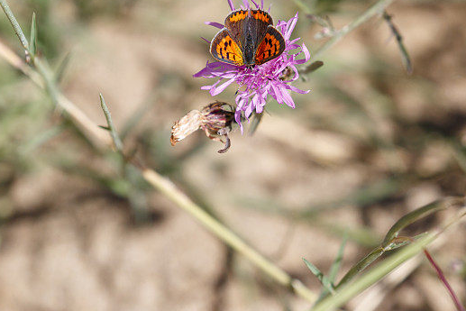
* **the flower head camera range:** 22.3 cm
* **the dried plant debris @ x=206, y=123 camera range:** 21.6 cm
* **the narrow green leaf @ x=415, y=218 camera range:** 21.9 cm
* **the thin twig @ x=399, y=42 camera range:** 22.8 cm
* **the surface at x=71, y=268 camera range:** 31.1 cm
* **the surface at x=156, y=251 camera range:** 31.2 cm
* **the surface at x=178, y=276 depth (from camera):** 30.7 cm
